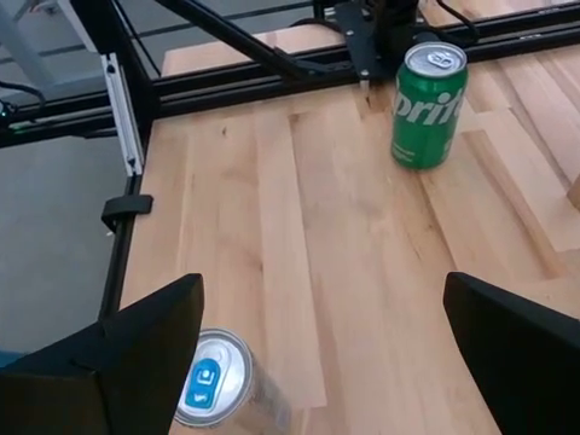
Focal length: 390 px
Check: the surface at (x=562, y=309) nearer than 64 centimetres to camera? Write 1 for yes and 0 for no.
1

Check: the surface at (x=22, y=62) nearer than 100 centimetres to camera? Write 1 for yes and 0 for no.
0

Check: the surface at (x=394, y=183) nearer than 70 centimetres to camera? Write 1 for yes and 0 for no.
1

